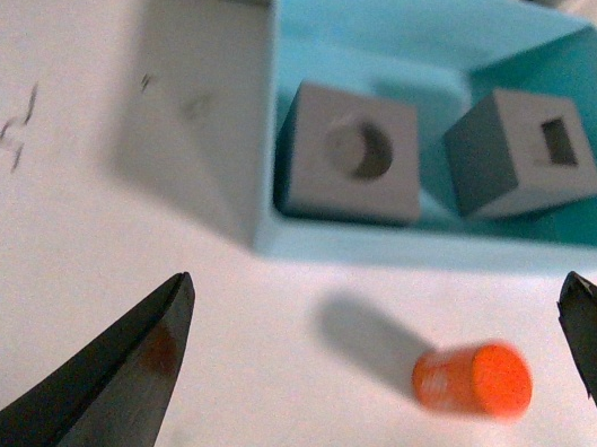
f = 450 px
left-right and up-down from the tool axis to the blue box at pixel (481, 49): 15 centimeters right / 4 centimeters down
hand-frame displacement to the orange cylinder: 8 centimeters right / 16 centimeters down / 9 centimeters forward
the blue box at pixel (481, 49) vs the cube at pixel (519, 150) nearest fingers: the cube
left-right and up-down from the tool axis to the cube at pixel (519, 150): 14 centimeters right / 9 centimeters down
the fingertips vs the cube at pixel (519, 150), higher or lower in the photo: lower
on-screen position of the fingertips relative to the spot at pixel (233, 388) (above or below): above
